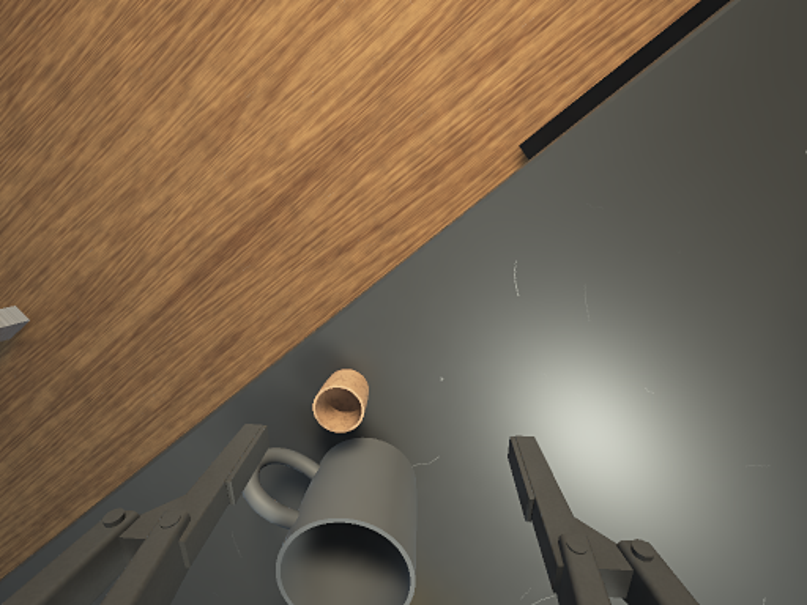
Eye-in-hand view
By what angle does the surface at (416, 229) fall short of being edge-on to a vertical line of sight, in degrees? 90 deg.
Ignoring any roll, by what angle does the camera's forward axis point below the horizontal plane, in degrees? 77 deg.
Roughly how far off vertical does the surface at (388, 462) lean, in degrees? 2 deg.
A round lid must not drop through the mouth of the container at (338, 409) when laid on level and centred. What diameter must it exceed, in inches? 1 inch.
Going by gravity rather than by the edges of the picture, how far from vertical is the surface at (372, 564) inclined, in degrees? 1 deg.
